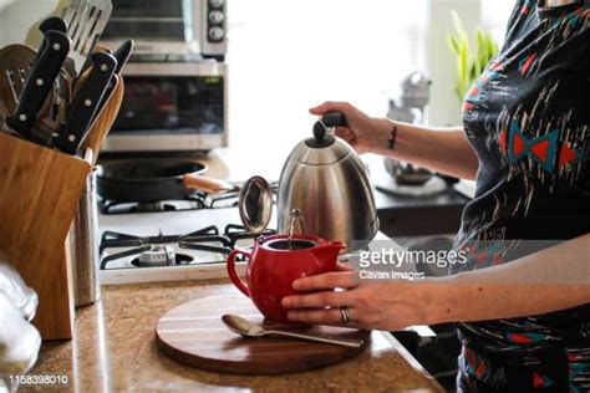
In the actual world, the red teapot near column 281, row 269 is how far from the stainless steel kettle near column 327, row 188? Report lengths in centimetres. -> 33 centimeters
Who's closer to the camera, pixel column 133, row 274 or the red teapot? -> the red teapot
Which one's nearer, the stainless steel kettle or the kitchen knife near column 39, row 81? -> the kitchen knife
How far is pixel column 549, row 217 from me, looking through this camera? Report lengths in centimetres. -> 171 centimeters
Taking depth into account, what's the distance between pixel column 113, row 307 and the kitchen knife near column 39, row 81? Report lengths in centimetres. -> 41 centimeters
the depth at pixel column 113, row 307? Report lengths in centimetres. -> 183 centimeters
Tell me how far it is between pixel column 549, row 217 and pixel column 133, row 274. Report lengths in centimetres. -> 67 centimeters
